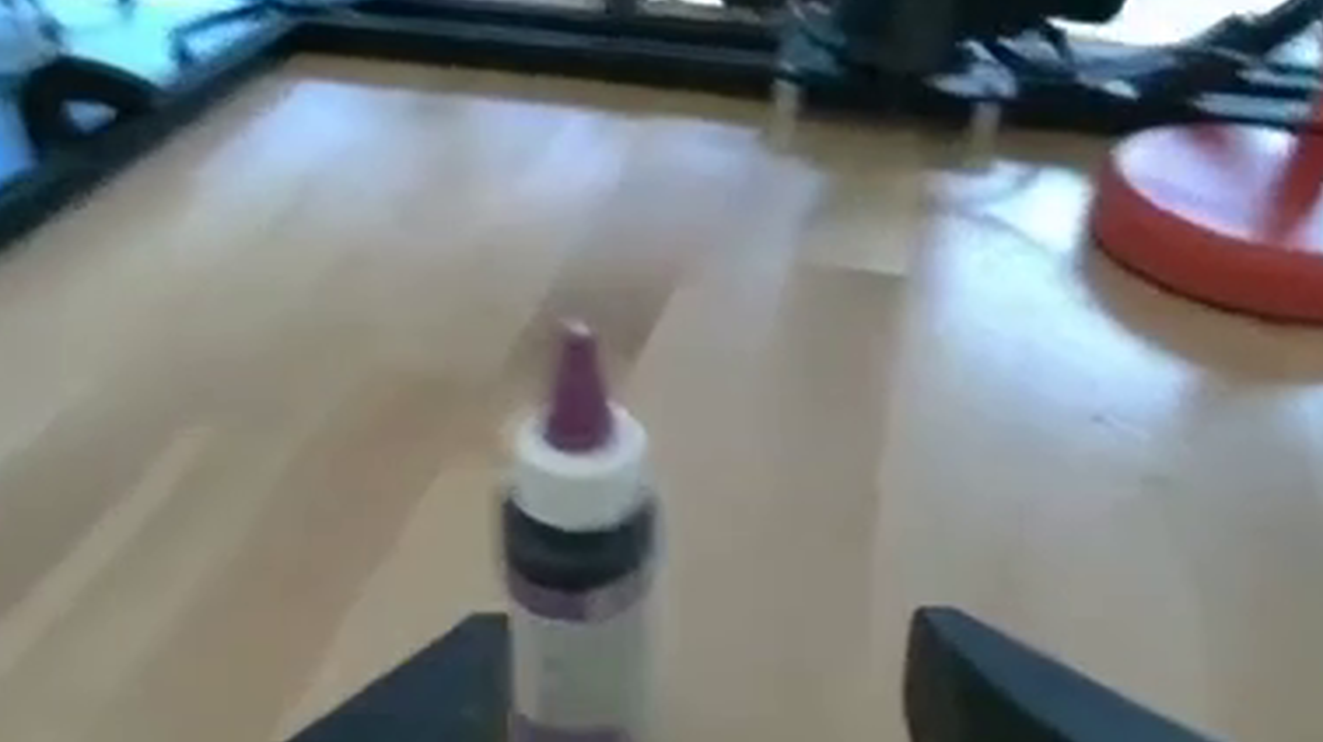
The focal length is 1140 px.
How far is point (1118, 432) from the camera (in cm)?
39.6
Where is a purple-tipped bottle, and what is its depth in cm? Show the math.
Position in the image: (582, 505)
Edge pixels: (505, 554), (652, 554)
Apparent size = 652 - 505 = 147 px
Actual size: about 3.0 cm
Distance from the camera = focal length * actual size / apparent size = 1140 * 3.0 / 147 = 23.3 cm
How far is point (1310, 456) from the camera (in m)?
0.385
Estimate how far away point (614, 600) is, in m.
0.237
